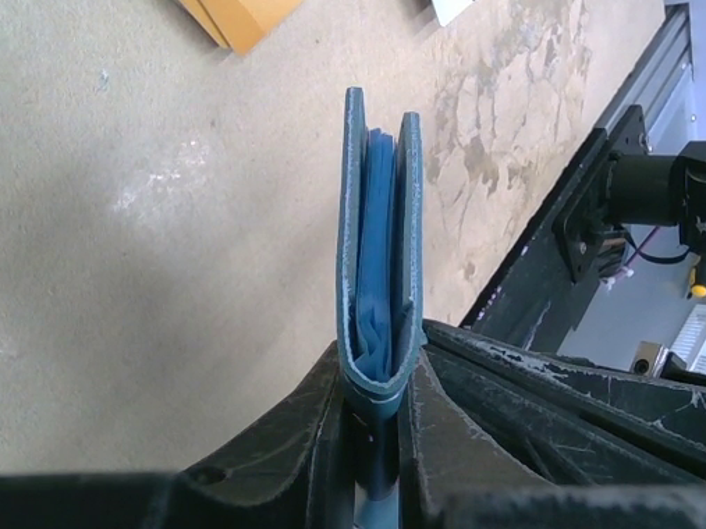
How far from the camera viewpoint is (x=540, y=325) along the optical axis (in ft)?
1.545

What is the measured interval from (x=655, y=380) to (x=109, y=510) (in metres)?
0.148

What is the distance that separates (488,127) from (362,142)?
28.1 centimetres

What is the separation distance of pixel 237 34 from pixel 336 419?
0.588ft

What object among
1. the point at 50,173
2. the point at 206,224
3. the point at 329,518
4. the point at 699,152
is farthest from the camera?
the point at 699,152

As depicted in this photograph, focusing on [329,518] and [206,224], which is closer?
[329,518]

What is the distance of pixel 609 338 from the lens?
1.941 feet

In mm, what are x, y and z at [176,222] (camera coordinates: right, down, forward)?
(-67, -16, 236)

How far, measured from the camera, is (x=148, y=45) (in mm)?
218

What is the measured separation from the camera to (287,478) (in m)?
0.069

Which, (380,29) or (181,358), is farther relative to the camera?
(380,29)

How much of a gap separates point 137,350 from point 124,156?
0.072m

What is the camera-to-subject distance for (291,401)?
0.102 metres

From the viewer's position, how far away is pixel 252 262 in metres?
0.266

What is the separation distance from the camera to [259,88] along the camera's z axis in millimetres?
255

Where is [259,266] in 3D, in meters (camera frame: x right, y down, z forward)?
(-0.040, 0.001, 0.269)

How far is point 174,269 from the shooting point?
0.238 meters

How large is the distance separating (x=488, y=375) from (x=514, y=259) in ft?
0.967

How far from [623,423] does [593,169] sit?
1.323ft

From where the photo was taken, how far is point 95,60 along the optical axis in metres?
0.206

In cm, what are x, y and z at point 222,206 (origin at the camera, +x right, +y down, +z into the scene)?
(-5.3, -2.4, 25.0)

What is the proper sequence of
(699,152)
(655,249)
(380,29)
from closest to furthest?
(380,29)
(699,152)
(655,249)
